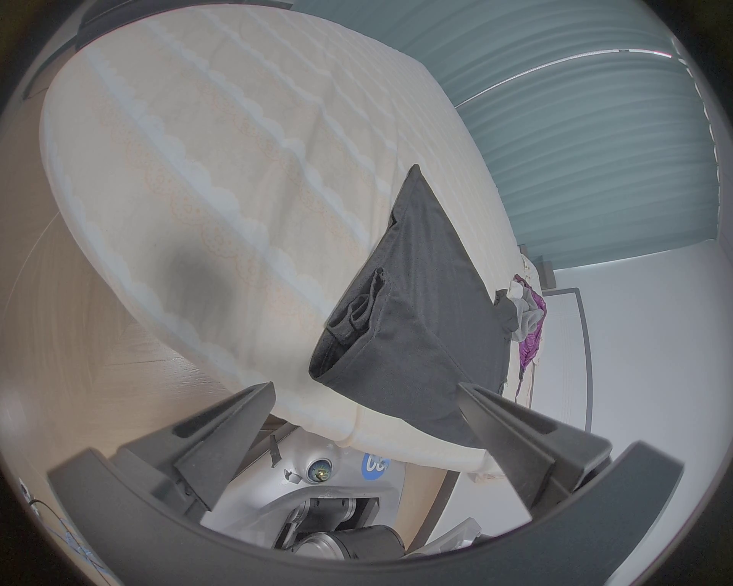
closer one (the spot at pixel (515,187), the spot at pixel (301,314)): The spot at pixel (301,314).
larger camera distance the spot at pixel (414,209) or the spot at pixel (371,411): The spot at pixel (414,209).
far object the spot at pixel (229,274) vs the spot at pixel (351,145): The spot at pixel (351,145).
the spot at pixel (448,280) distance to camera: 29.0 cm.
